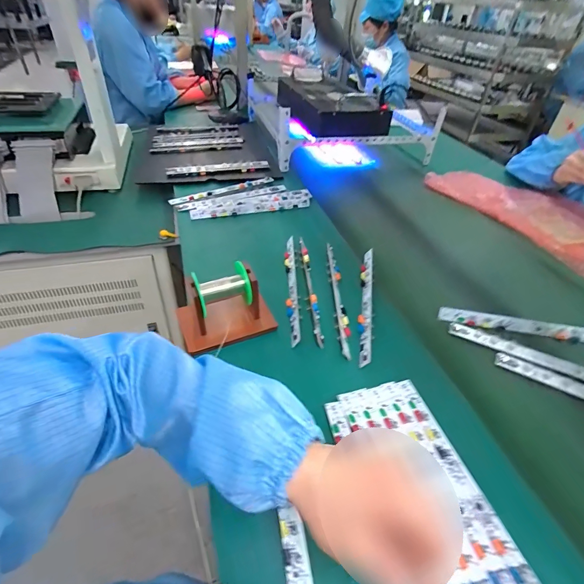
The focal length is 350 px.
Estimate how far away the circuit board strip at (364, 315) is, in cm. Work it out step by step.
Edge pixels: (366, 252), (364, 366)
Real span ≈ 20.1 cm
Apparent span = √((366 − 364)² + (366 − 252)²) = 114 px
Depth = focal length × real span / apparent span = 350 × 20.1 / 114 = 61.7 cm
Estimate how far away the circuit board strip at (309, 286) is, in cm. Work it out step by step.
Edge pixels: (301, 237), (320, 348)
Real span ≈ 20.3 cm
Apparent span = √((320 − 301)² + (348 − 237)²) = 113 px
Depth = focal length × real span / apparent span = 350 × 20.3 / 113 = 62.9 cm
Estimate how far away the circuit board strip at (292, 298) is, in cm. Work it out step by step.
Edge pixels: (287, 241), (295, 346)
Real span ≈ 19.3 cm
Apparent span = √((295 − 287)² + (346 − 241)²) = 105 px
Depth = focal length × real span / apparent span = 350 × 19.3 / 105 = 64.3 cm
